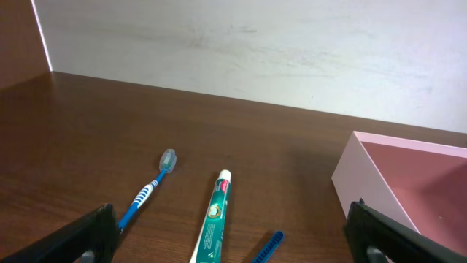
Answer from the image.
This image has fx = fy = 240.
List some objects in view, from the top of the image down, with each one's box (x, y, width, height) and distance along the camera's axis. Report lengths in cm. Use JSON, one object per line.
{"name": "pink box", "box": [332, 132, 135, 124], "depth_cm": 37.6}
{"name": "blue toothbrush", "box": [118, 149, 59, 83], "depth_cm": 34.9}
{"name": "green toothpaste tube", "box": [190, 170, 41, 93], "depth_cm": 24.5}

